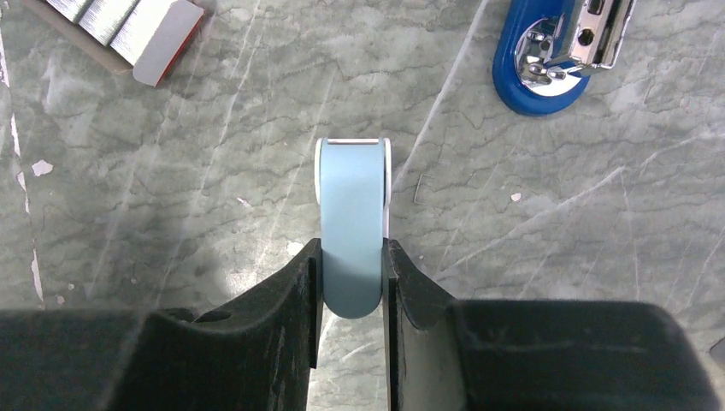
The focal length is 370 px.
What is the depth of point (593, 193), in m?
0.16
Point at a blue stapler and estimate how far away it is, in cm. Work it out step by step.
Pixel: (560, 44)
Edges: (494, 58), (616, 58)
Apparent size = 616 - 494 = 122 px
True size ~ 4.1 cm
Distance from the camera = focal length * true size / apparent size = 370 * 4.1 / 122 = 12.4 cm
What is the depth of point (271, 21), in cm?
14.4
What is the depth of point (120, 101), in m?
0.15
